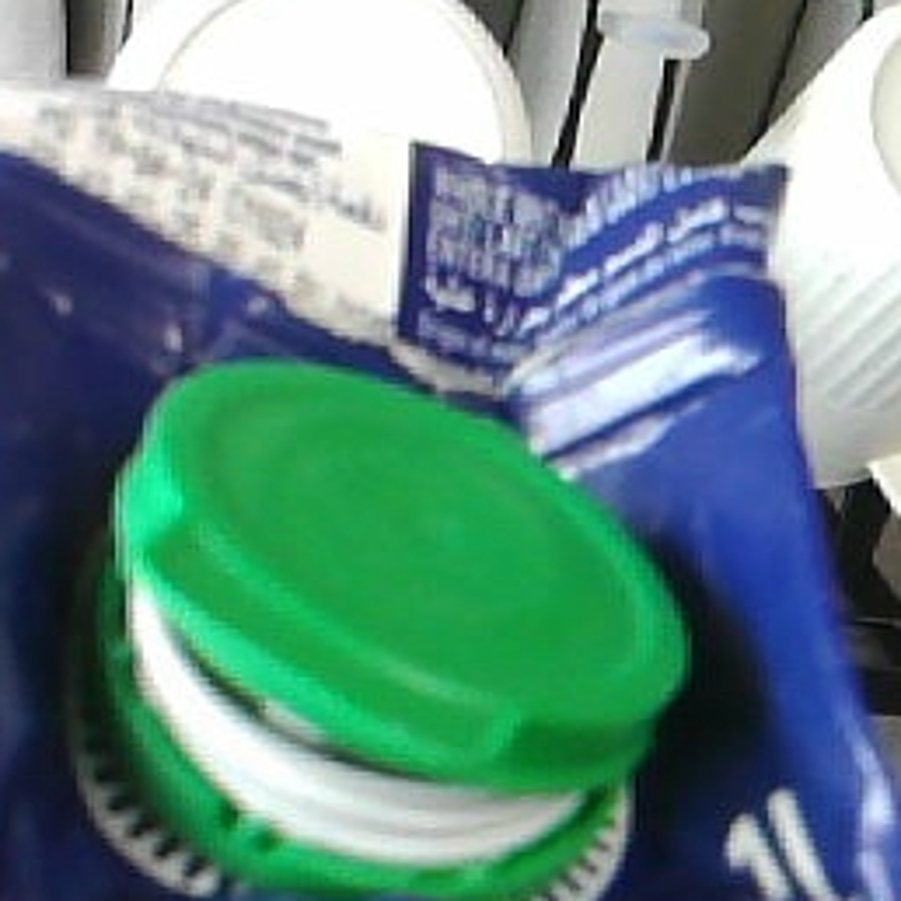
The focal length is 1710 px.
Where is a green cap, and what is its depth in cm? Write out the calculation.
Position in the image: (357, 546)
Edge pixels: (144, 442), (657, 712)
Size in pixels = sqrt((657 - 144)^2 + (712 - 442)^2) = 580 px
True size ≈ 2.7 cm
Depth = focal length * true size / size in pixels = 1710 * 2.7 / 580 = 8.0 cm
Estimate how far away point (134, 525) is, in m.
0.08
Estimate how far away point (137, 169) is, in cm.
10.0
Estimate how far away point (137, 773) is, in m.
0.08
